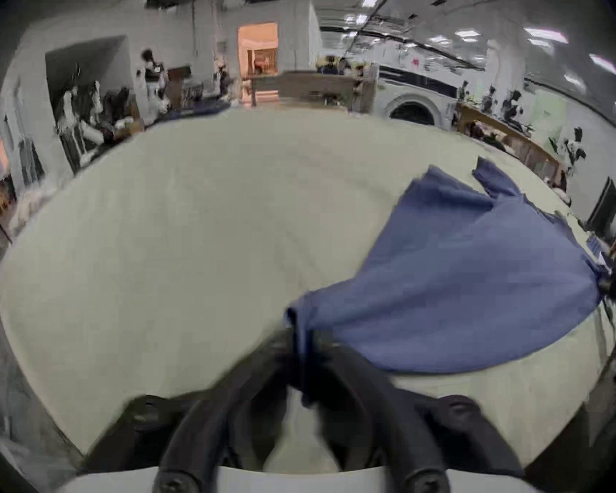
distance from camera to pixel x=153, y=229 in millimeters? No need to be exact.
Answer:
Estimated at 196 millimeters.
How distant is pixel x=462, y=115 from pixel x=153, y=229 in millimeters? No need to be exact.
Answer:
It's about 1770 millimeters.
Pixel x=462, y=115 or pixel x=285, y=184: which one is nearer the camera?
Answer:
Pretty sure it's pixel x=285, y=184.
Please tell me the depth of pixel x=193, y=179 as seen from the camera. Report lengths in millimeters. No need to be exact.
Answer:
268 millimeters from the camera.
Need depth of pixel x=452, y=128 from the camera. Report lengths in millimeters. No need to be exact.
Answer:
Roughly 1113 millimeters.
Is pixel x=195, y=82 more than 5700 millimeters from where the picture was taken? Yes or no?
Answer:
No
